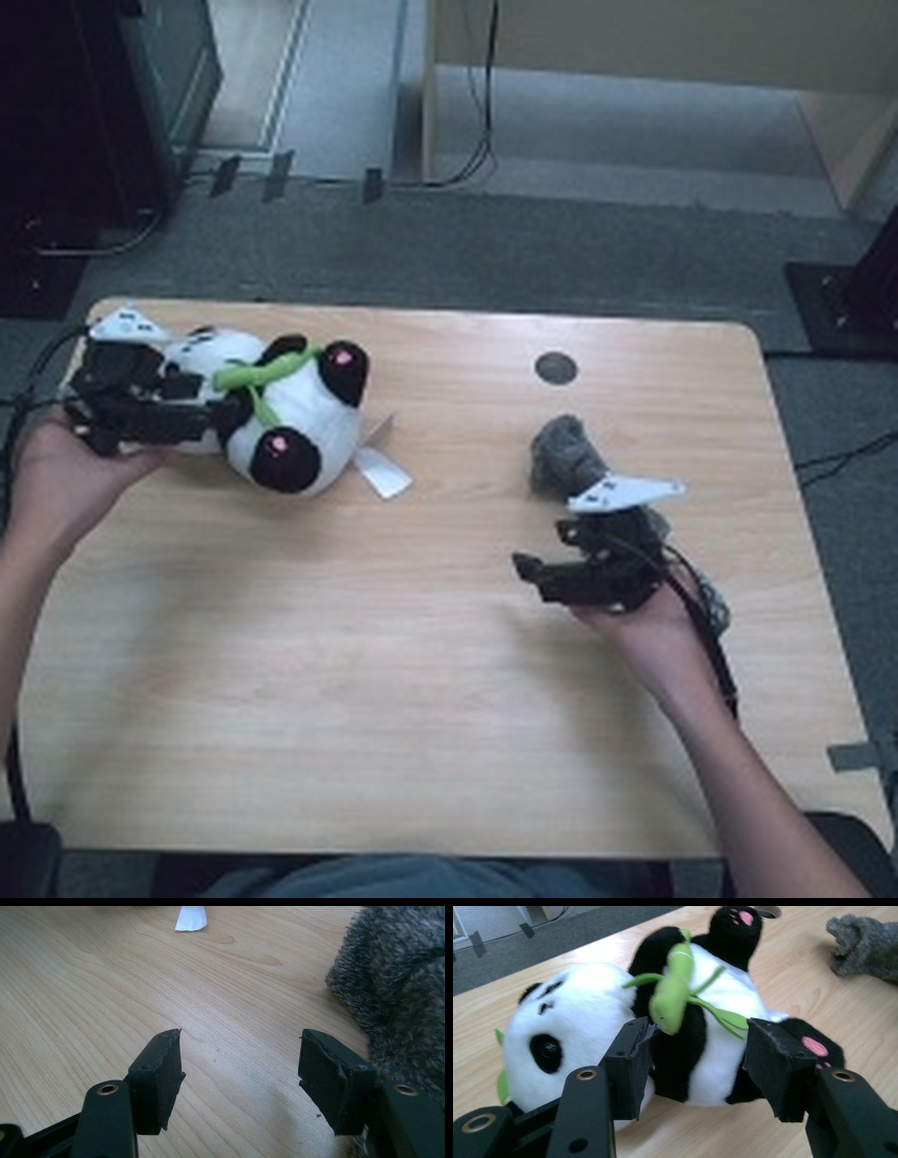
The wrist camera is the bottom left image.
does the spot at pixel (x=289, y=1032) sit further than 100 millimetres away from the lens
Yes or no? yes
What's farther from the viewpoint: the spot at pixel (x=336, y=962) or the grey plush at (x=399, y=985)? It's the spot at pixel (x=336, y=962).
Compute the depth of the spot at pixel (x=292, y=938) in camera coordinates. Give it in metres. Roughly 0.205 metres from the viewpoint.
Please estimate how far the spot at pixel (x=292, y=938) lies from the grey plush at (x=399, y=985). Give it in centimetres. They're about 11.0 centimetres apart.
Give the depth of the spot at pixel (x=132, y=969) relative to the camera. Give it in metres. Its depth is about 0.207 metres.
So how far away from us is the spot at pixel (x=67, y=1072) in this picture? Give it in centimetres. Around 16.3 centimetres.
